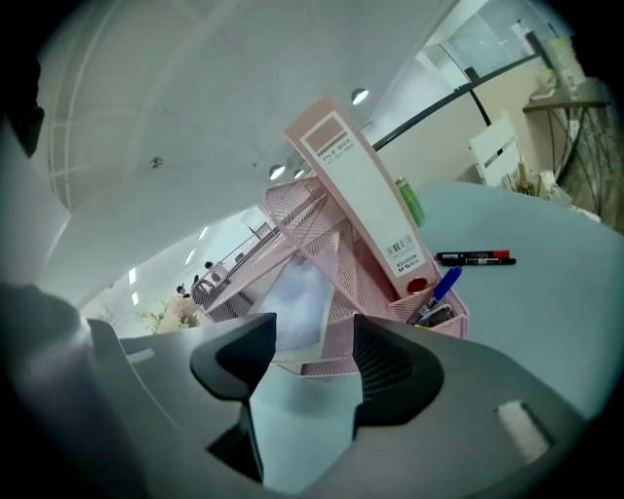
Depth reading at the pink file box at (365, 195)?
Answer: 135 mm
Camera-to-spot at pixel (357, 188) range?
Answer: 134 mm
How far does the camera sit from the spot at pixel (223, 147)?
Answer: 2780 mm
